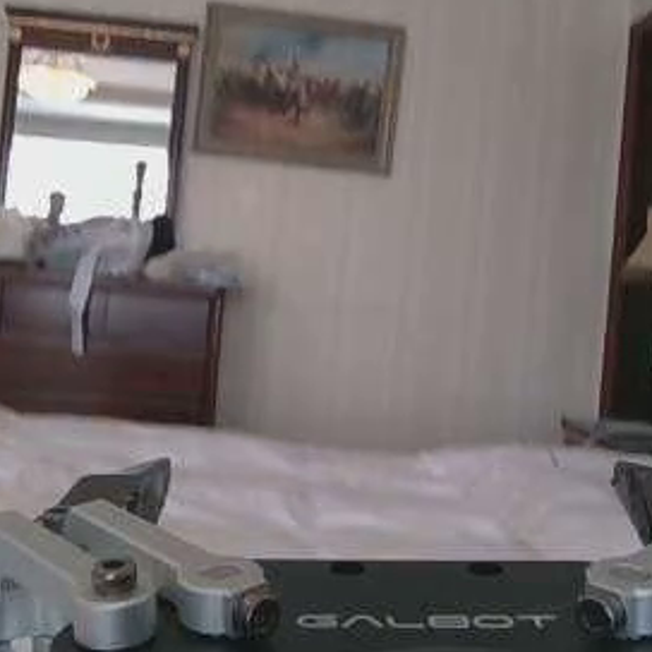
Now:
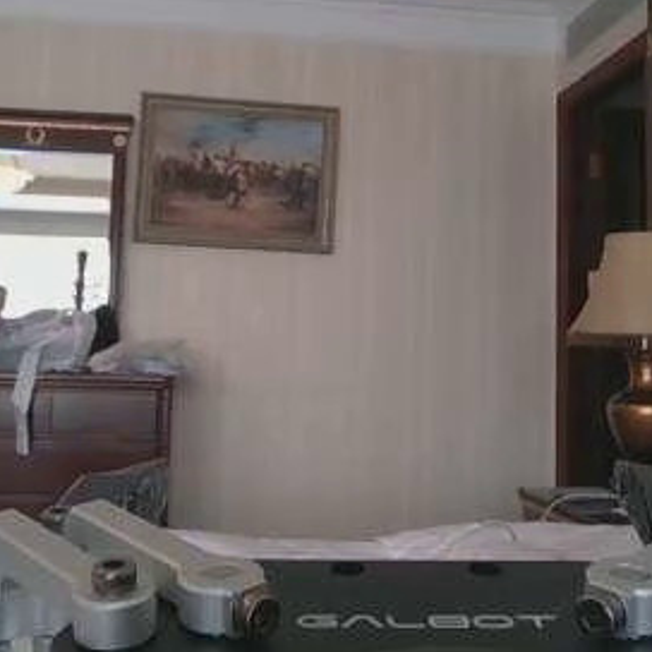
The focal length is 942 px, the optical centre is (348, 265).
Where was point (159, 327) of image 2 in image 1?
[214, 238]
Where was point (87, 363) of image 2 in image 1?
[143, 269]
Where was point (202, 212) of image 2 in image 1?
[262, 126]
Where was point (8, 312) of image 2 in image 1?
[66, 218]
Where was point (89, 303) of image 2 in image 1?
[147, 212]
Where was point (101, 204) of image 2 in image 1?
[162, 115]
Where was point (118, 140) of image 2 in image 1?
[182, 50]
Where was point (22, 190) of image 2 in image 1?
[84, 97]
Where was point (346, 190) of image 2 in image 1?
[407, 111]
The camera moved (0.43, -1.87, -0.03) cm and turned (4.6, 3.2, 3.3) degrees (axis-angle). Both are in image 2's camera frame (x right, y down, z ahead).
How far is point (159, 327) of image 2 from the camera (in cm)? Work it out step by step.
Match in image 1: (214, 238)
Lens distortion: small
With the camera's turn undone = (214, 238) rotated by (-4.6, -3.2, -3.3) degrees = (160, 323)
Disparity in y = 323 − 327 = -4 px, too small to triangulate
Estimated depth ≈ 375.2 cm
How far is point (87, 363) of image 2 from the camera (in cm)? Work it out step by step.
Match in image 1: (143, 269)
Lens distortion: small
With the camera's turn undone = (143, 269) rotated by (-4.6, -3.2, -3.3) degrees = (89, 359)
Disparity in y = 359 − 363 = -4 px, too small to triangulate
Estimated depth ≈ 332.6 cm
